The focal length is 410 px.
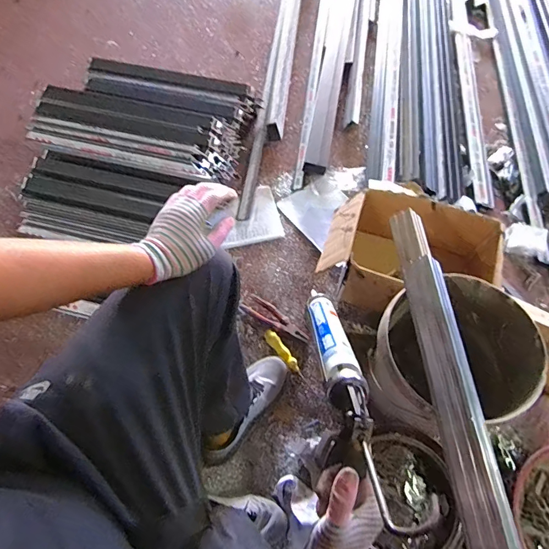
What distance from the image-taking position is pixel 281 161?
139.2 cm

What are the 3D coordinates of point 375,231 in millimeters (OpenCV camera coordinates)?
(284, -119, 1152)

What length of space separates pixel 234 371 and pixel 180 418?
301 millimetres

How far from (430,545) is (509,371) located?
383 millimetres

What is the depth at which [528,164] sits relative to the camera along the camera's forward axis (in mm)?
1387

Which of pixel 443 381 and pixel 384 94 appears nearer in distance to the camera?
pixel 443 381

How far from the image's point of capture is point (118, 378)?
19.83 inches

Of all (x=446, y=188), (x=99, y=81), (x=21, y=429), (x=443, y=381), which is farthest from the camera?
(x=99, y=81)

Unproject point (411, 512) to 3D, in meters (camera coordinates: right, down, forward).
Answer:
(0.283, 0.491, 0.850)

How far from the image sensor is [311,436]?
974 millimetres

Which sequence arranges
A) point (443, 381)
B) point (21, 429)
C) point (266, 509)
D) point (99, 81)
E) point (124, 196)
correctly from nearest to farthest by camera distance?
1. point (21, 429)
2. point (443, 381)
3. point (266, 509)
4. point (124, 196)
5. point (99, 81)

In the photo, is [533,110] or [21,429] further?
[533,110]

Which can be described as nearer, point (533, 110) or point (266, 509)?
point (266, 509)

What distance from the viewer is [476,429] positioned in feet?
2.090

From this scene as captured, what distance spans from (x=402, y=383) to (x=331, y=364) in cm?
27.8

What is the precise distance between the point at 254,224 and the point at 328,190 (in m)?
0.273

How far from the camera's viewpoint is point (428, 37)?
68.11 inches

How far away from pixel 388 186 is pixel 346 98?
1.760 ft

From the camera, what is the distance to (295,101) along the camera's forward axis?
157.7 centimetres

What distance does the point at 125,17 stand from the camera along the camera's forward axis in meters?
1.786

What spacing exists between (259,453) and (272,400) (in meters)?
0.122

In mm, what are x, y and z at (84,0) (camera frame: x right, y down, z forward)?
(-846, -1222, 1840)

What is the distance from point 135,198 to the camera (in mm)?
1160
